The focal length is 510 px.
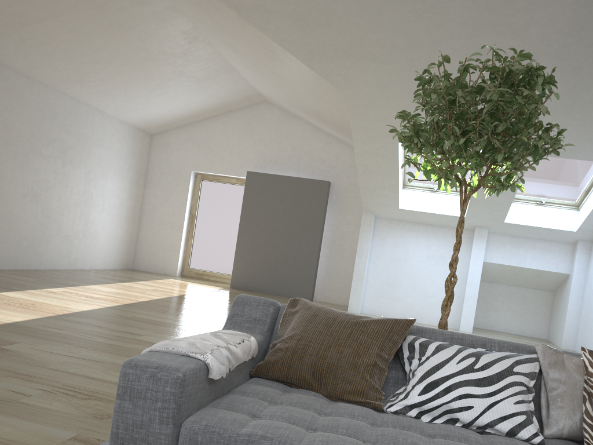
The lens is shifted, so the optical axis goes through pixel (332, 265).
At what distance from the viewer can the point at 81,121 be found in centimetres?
846

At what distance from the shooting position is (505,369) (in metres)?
1.85

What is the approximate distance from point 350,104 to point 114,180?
215 inches

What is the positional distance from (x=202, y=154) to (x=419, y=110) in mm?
5638

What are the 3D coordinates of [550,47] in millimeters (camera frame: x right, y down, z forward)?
(2012, -2007, 4736)

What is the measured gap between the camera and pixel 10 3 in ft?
18.7

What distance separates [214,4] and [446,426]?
507cm

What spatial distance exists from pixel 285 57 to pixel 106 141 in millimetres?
4823

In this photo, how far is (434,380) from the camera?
5.93 feet

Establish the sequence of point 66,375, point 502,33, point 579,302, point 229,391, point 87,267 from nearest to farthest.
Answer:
point 229,391 < point 66,375 < point 502,33 < point 579,302 < point 87,267

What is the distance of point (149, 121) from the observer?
385 inches

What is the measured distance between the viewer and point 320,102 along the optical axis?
7.25 m

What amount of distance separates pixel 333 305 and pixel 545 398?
24.6 feet

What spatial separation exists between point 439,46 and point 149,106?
5983mm

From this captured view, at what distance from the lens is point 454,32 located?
4.81 m

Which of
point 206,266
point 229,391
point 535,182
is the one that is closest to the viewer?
point 229,391

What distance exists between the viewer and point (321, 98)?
22.6 ft

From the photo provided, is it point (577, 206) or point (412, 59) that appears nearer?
point (412, 59)

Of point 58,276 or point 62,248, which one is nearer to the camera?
point 58,276

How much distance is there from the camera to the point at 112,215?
31.5 feet

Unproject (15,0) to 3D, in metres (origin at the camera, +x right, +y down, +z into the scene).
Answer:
(-3.50, -2.93, 5.69)

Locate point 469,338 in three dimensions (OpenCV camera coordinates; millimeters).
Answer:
(563, 299, 2107)
